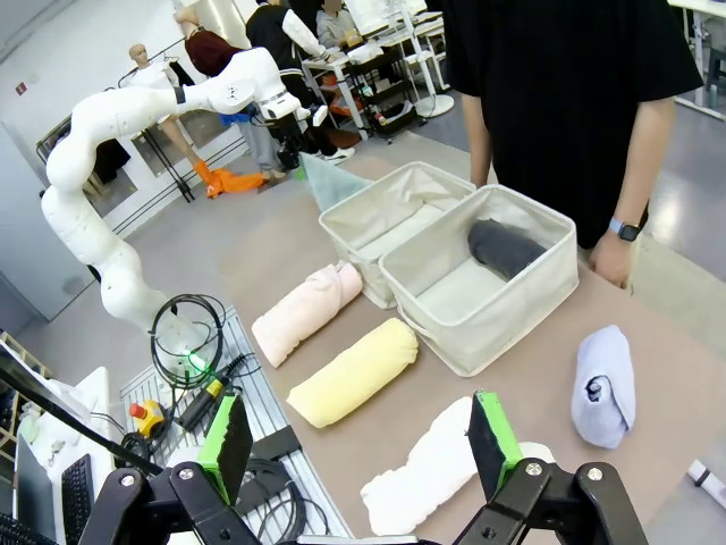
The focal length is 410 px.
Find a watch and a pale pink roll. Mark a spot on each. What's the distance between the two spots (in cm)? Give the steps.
Watch: pixel (626, 232), depth ≈ 62.3 cm
Pale pink roll: pixel (313, 303), depth ≈ 78.9 cm
Gap across the image ≈ 57.6 cm
Depth gap = 78.9 - 62.3 = 16.6 cm
Straight-line distance = √(gap across the image² + depth gap²) = √(57.6² + 16.6²) = 59.9 cm
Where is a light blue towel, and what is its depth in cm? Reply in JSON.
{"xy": [604, 397], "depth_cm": 35.8}
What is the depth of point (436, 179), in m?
0.910
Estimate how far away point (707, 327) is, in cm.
126.8
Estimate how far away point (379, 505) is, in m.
0.468
